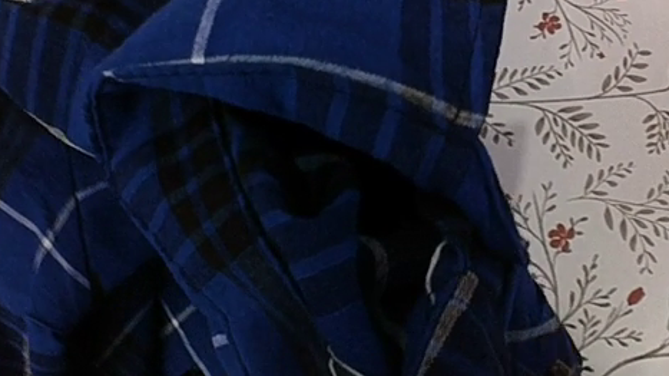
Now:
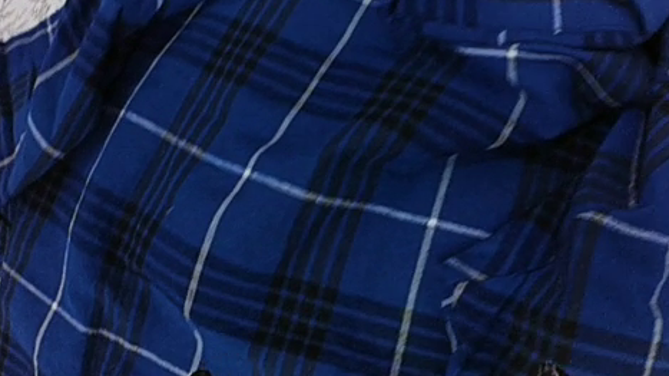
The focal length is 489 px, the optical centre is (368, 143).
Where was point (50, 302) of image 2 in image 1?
hidden
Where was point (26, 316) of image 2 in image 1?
hidden
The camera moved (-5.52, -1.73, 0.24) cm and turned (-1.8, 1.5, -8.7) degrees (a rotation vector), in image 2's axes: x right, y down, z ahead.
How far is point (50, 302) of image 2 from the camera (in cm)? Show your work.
Match in image 1: hidden, so can't triangulate
Depth by eye ~ 24.4 cm
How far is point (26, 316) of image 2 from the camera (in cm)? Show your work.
Match in image 1: hidden, so can't triangulate
Depth by eye ~ 24.4 cm
